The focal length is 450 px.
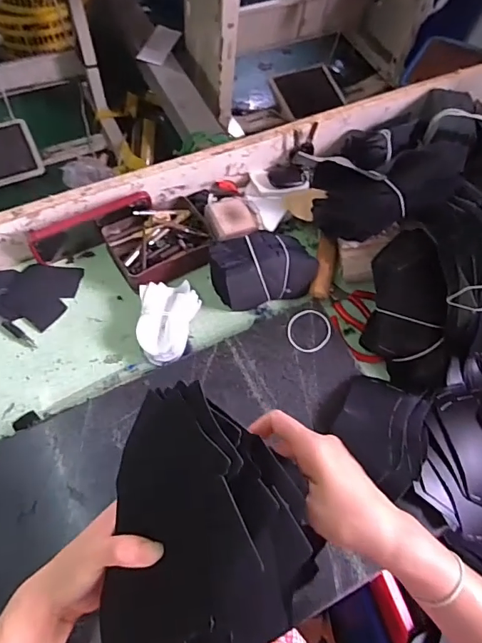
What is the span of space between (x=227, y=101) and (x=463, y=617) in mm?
1741

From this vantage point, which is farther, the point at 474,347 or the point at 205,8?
the point at 205,8

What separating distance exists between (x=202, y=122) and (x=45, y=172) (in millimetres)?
602

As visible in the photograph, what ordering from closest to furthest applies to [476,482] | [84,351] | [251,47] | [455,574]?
[455,574] → [476,482] → [84,351] → [251,47]

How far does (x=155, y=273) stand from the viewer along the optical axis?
58.4 cm

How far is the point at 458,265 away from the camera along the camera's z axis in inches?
20.29

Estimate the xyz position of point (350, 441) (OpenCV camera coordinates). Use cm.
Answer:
(12.2, 13.3, 50.4)

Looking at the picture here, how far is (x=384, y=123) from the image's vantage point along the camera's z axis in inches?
28.50

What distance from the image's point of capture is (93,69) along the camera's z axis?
66.47 inches

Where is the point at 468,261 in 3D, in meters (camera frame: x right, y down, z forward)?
(0.254, -0.067, 0.509)

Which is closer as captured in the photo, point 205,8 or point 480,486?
point 480,486

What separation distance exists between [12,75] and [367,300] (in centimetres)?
168.2

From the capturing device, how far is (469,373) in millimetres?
548

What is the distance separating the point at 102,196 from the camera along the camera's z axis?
583mm

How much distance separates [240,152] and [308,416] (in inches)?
14.50

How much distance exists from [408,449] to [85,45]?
5.714 feet

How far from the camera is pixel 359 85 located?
2.079 metres

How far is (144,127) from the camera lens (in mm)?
1753

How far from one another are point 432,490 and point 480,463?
62mm

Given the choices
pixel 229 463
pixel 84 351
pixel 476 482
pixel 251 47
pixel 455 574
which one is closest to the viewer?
pixel 229 463

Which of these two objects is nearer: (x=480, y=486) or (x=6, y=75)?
(x=480, y=486)

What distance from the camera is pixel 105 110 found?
181.5cm

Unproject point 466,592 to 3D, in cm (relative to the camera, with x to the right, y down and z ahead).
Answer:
(15.9, 19.1, 32.0)
